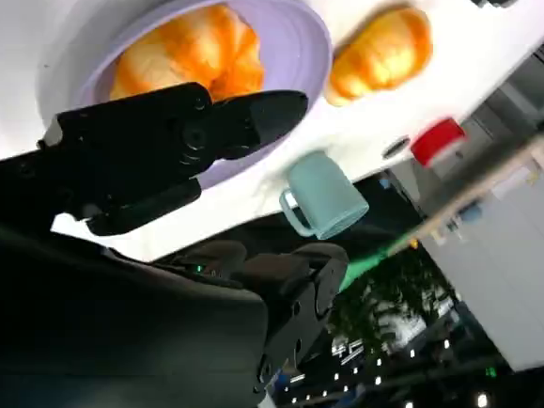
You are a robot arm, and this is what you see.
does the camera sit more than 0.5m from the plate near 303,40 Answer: No.
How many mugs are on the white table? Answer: One
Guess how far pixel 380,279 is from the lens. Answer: Approximately 4.20m.
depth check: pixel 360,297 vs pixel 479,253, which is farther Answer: Pixel 360,297.
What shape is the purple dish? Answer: Round or oval
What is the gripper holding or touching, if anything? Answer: The gripper doesn't appear to be holding anything.
